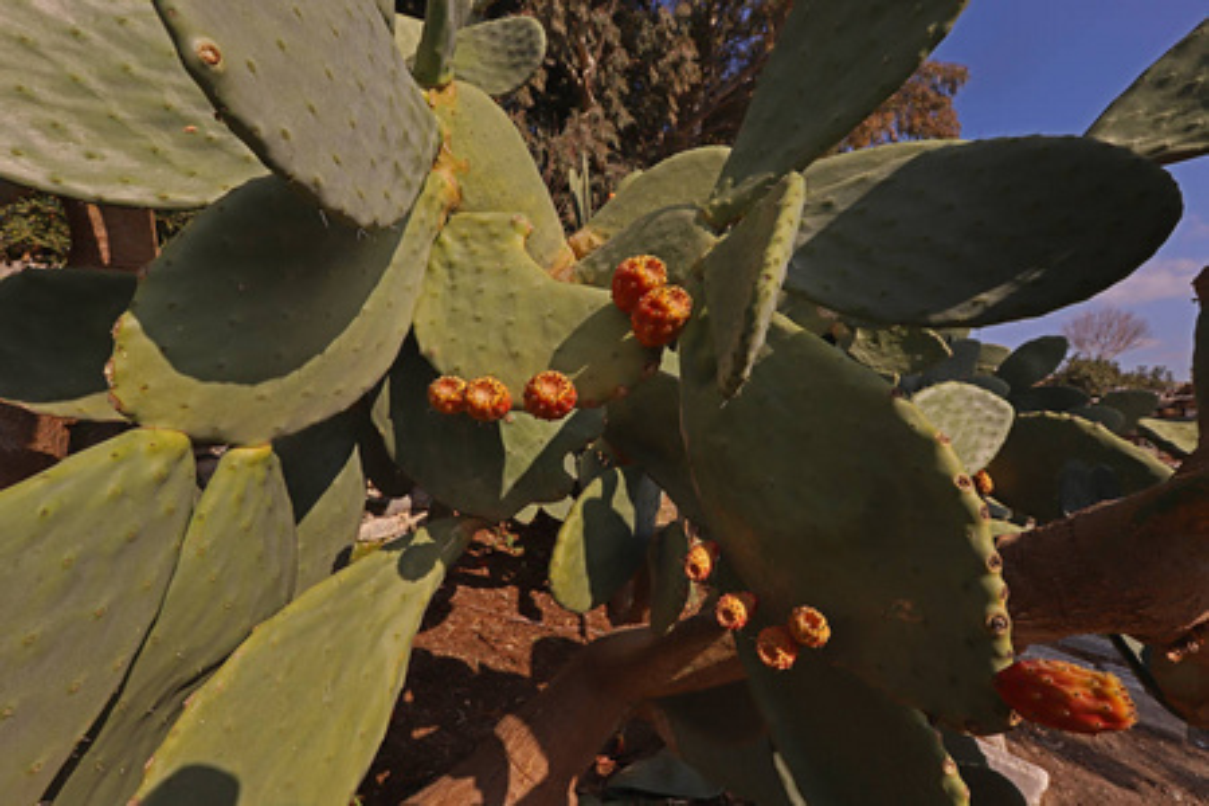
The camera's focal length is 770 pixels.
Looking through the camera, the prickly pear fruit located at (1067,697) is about 39cm away.
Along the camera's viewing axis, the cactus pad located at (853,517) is 50cm out.
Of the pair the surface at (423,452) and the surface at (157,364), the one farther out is the surface at (423,452).
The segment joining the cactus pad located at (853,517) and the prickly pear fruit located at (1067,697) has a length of 15cm.
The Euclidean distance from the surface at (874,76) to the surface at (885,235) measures 11cm.
